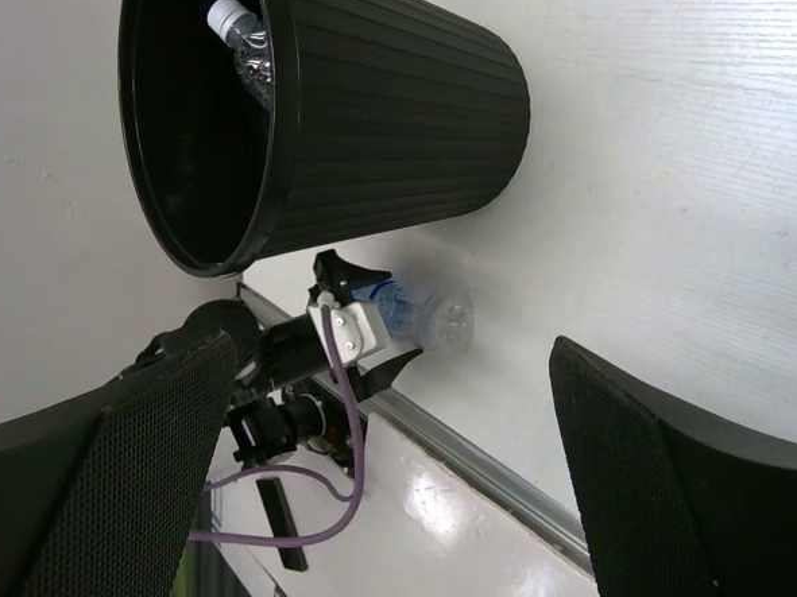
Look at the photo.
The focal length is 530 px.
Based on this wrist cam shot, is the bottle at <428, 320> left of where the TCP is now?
no

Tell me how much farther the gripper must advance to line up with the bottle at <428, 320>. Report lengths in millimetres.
approximately 254 mm

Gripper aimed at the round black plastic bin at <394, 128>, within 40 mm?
no

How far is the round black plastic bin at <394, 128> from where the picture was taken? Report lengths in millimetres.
approximately 348 mm

